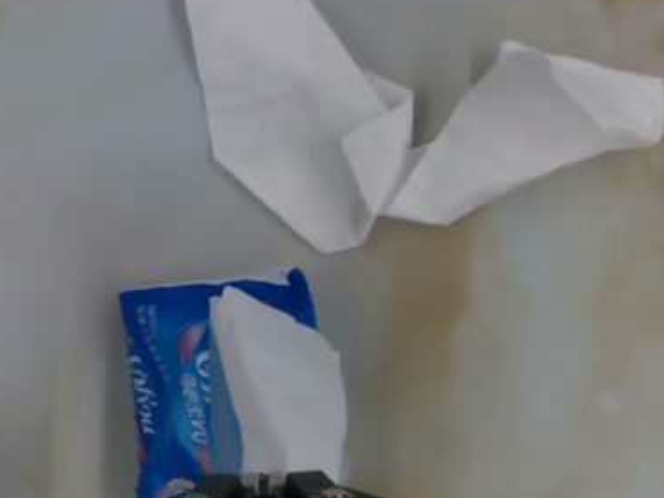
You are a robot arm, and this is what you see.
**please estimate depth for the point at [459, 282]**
45.4 cm

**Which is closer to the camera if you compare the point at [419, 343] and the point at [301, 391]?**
the point at [301, 391]

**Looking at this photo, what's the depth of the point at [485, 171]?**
44.2 cm

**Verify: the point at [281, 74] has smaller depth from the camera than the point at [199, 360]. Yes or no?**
no

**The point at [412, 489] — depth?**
44.2 cm

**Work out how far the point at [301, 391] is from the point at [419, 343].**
11.0 cm

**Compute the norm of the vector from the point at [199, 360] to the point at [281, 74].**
16.8 cm

